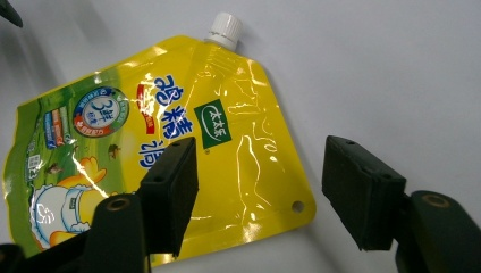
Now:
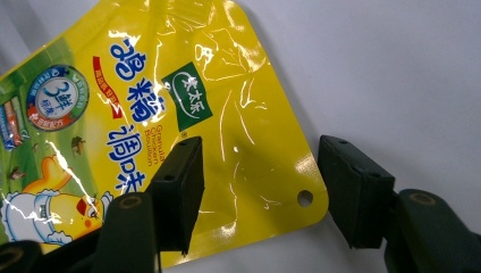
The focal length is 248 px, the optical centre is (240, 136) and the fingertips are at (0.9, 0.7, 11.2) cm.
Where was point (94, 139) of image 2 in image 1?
[128, 148]
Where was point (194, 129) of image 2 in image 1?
[216, 148]
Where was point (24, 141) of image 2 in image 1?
[66, 143]
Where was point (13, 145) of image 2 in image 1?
[54, 145]
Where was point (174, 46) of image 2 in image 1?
[207, 85]
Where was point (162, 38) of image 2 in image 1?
[200, 78]
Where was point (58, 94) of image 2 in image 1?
[102, 109]
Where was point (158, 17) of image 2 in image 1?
[198, 64]
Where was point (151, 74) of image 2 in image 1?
[185, 104]
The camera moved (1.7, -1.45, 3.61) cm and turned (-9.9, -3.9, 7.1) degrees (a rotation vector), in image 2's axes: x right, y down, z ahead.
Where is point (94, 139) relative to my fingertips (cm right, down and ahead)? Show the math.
Same point in image 1: (128, 148)
Lens distortion: small
Corrected for the turn = (128, 148) rotated by (9.9, 3.9, -7.1) degrees = (147, 118)
Shift in x = 147 - 94 = 53 px
Pixels from centre = 147 - 240 = -93 px
Depth = (focal length × move right - pixels from centre × move ahead) / shift = (248 × 1.7 - (-93) × 3.61) / 53 = (421.6 - (-335.73)) / 53 = 757.33 / 53 = 14.3 cm
Right of the camera = (x - centre x) × depth / focal length = (94 - 240) × 14.3 / 248 = -8.4 cm
Down from the camera = (y - centre y) × depth / focal length = (139 - 136) × 14.3 / 248 = 0.2 cm
From the fingertips = (right, down, depth) - fingertips = (-8.4, 0.2, 14.3) - (0.9, 0.7, 11.2) = (-9.3, -0.5, 3.1) cm
Between the fingers? no
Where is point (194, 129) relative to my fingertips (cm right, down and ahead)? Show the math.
Same point in image 1: (216, 148)
Lens distortion: small
Corrected for the turn = (216, 148) rotated by (9.9, 3.9, -7.1) degrees = (232, 107)
Shift in x = 232 - 194 = 38 px
Pixels from centre = 232 - 240 = -8 px
Depth = (focal length × move right - pixels from centre × move ahead) / shift = (248 × 1.7 - (-8) × 3.61) / 38 = (421.6 - (-28.88)) / 38 = 450.48 / 38 = 11.9 cm
Right of the camera = (x - centre x) × depth / focal length = (194 - 240) × 11.9 / 248 = -2.2 cm
Down from the camera = (y - centre y) × depth / focal length = (129 - 136) × 11.9 / 248 = -0.3 cm
From the fingertips = (right, down, depth) - fingertips = (-2.2, -0.3, 11.9) - (0.9, 0.7, 11.2) = (-3.1, -1.0, 0.7) cm
Between the fingers? maybe
